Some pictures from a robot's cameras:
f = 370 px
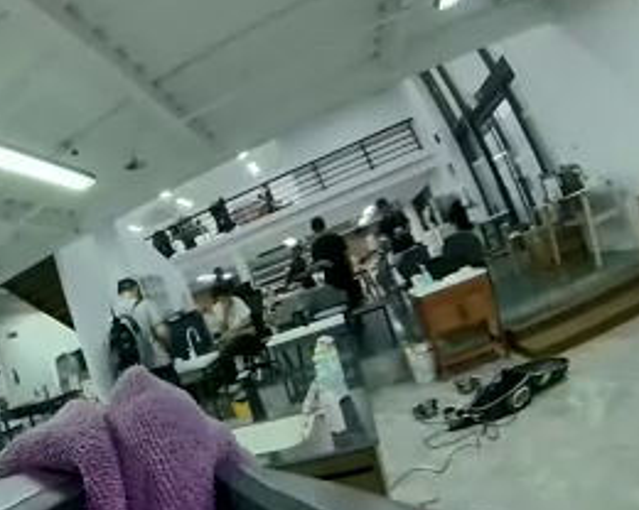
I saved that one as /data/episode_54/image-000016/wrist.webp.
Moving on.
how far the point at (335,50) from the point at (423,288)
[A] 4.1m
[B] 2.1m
B
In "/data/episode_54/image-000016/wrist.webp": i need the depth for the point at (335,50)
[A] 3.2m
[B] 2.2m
A
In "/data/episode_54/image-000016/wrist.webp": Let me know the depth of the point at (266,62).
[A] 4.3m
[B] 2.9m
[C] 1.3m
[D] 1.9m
B
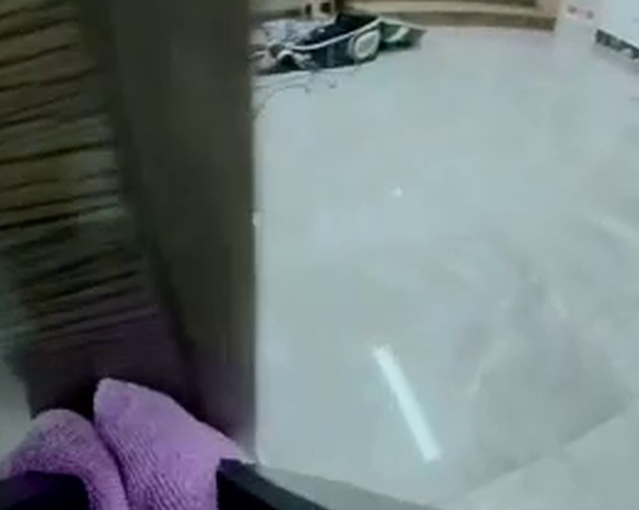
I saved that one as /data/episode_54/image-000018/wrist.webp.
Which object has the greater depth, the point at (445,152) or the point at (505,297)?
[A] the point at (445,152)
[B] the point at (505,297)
A
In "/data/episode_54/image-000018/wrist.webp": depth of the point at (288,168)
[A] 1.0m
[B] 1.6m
A
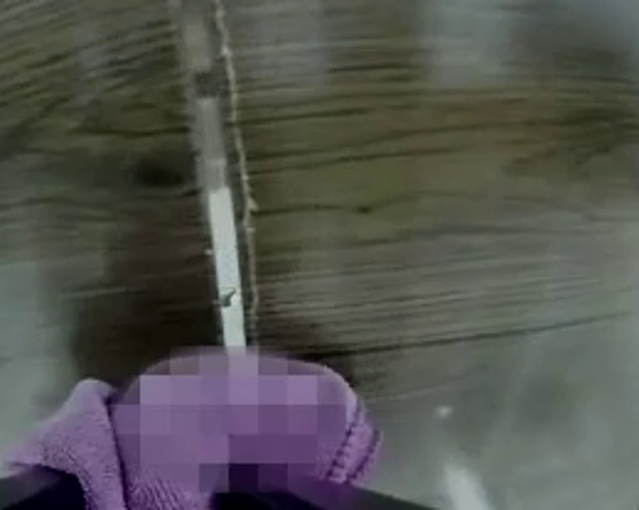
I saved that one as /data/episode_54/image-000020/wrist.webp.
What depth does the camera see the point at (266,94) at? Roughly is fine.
0.1m
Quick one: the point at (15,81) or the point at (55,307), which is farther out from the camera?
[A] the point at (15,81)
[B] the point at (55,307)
B
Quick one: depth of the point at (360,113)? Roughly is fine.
0.1m
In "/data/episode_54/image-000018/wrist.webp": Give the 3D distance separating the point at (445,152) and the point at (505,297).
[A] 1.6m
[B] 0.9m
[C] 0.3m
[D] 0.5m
D
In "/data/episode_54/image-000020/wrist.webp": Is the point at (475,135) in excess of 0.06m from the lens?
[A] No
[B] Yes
B
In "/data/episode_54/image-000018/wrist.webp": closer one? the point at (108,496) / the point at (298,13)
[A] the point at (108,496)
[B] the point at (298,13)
A
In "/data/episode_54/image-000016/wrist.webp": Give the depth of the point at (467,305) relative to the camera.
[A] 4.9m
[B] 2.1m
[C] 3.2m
C
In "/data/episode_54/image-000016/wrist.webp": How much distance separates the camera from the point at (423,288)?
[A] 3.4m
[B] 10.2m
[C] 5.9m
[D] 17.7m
A
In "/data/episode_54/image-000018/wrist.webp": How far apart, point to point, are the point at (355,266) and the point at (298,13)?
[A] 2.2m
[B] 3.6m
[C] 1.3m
A
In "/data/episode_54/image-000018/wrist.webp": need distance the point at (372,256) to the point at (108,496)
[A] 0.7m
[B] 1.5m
A
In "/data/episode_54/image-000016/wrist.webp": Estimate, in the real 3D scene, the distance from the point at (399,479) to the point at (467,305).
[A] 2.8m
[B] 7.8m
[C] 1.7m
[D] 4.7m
C
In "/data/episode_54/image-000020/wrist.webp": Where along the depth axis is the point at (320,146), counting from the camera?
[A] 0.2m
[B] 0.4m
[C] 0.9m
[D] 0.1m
D
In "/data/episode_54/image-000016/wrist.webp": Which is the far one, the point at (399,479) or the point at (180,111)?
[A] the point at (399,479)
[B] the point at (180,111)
B
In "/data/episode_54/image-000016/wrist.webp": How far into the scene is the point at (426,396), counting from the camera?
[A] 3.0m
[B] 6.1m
A
